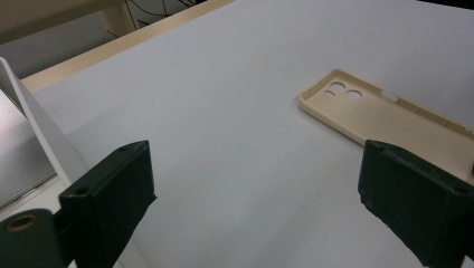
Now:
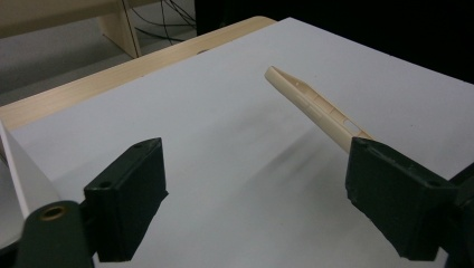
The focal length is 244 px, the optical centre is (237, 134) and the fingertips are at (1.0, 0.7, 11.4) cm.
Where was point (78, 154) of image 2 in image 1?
[88, 111]
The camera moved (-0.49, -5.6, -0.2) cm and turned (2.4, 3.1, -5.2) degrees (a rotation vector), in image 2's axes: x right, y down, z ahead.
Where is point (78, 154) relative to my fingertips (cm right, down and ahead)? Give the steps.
In image 1: (88, 111)
Lens distortion: small
Corrected for the turn = (88, 111) rotated by (-2.4, -3.1, 5.2) degrees = (72, 106)
Disparity in y = 106 - 154 = -48 px
Pixels from centre = 106 - 134 = -28 px
Depth = (focal length · move down - pixels from centre · move ahead) / disparity = (244 · (-5.6) - (-28) · (-0.2)) / (-48) = (-1366.4 - 5.6) / (-48) = -1372 / (-48) = 28.6 cm
Right of the camera = (x - centre x) · depth / focal length = (78 - 237) · 28.6 / 244 = -18.6 cm
Down from the camera = (y - centre y) · depth / focal length = (154 - 134) · 28.6 / 244 = 2.3 cm
Offset = (right, down, depth) - fingertips = (-18.6, 2.3, 28.6) - (1.0, 0.7, 11.4) = (-19.6, 1.6, 17.2) cm
Is that point where the fingertips would close? no
